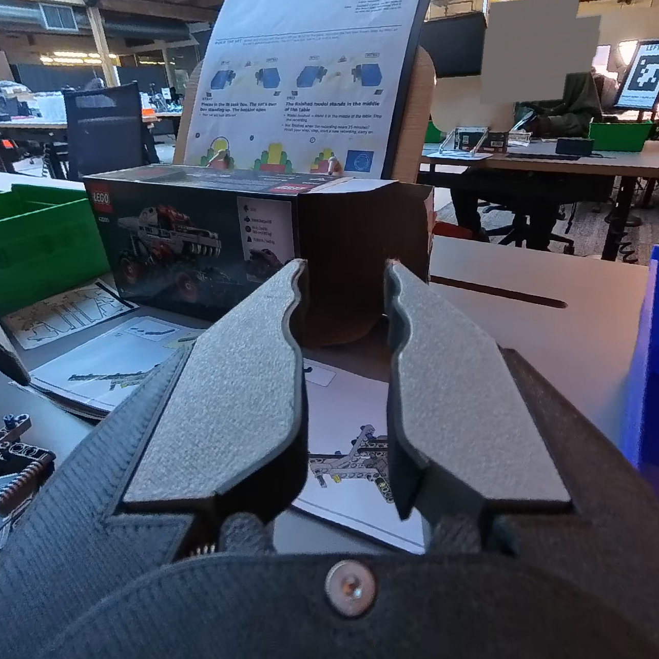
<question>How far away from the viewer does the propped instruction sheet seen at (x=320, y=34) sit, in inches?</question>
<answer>It's about 18.5 in away.</answer>
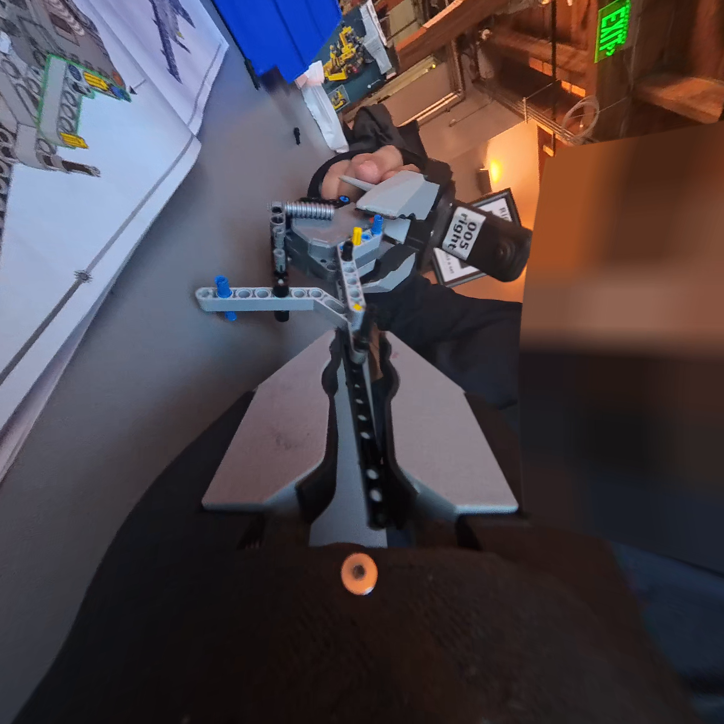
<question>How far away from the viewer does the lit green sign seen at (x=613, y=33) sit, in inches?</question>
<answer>It's about 105.7 in away.</answer>
